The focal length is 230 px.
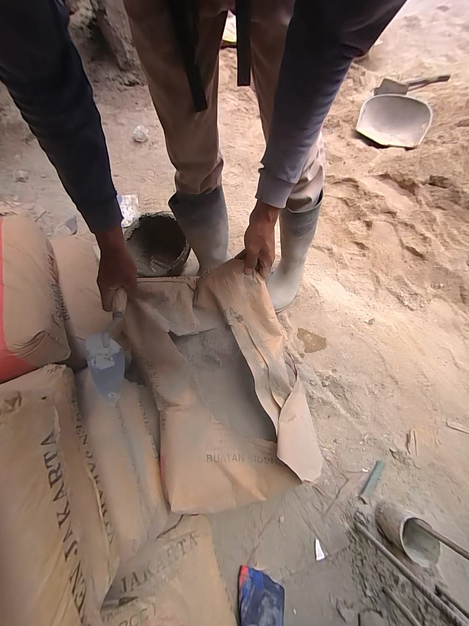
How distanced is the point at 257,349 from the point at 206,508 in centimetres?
36.9

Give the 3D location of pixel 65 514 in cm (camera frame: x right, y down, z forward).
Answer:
(-19.8, 23.5, 27.3)

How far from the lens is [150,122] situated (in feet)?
4.63

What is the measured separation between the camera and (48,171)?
1.25m

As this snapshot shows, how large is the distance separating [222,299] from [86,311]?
340 millimetres

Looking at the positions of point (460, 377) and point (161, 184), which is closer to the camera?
point (460, 377)

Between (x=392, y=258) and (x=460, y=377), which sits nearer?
(x=460, y=377)

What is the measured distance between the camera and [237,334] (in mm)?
541

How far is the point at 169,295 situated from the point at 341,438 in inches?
27.48

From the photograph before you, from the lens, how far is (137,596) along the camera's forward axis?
1.682 feet

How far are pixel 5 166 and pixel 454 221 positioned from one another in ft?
7.61

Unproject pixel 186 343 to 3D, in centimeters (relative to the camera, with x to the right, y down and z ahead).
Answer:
(-11.9, 7.5, 58.0)

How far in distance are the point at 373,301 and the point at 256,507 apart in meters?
0.85

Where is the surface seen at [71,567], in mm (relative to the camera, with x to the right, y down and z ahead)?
(-183, 286, 262)

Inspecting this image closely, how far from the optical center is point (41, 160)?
1288 mm

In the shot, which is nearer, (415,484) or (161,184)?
(415,484)

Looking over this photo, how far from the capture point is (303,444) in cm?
51.8

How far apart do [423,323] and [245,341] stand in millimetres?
805

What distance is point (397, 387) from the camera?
2.574 feet

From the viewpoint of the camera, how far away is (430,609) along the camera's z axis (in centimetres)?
54.6

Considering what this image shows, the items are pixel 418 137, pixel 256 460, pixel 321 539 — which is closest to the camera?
pixel 256 460

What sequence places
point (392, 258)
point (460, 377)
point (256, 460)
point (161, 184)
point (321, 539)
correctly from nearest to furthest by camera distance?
point (256, 460) < point (321, 539) < point (460, 377) < point (392, 258) < point (161, 184)

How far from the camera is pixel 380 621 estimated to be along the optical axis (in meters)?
0.58
